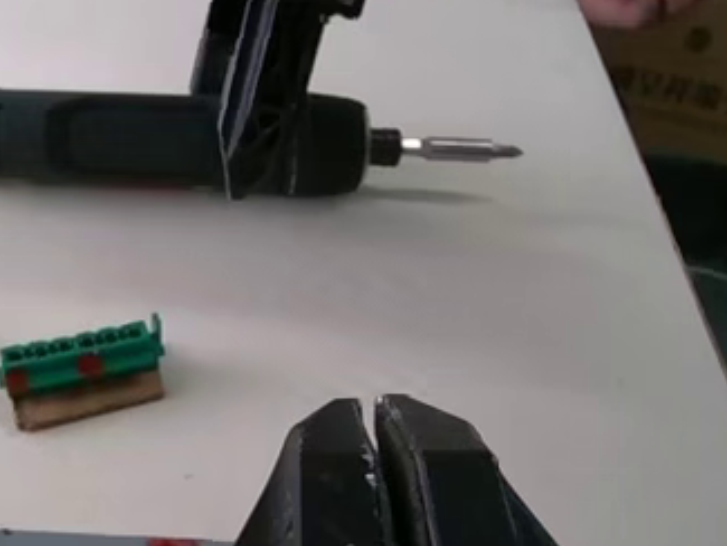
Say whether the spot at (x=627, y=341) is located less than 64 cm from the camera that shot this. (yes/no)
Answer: yes
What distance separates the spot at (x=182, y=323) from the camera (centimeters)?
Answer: around 28.9 cm
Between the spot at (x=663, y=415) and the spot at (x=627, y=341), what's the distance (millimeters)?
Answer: around 35 mm
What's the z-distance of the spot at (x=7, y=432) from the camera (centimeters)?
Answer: around 24.4 cm
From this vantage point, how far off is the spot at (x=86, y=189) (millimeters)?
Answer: around 338 mm
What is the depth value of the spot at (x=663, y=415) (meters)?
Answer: around 0.292 m
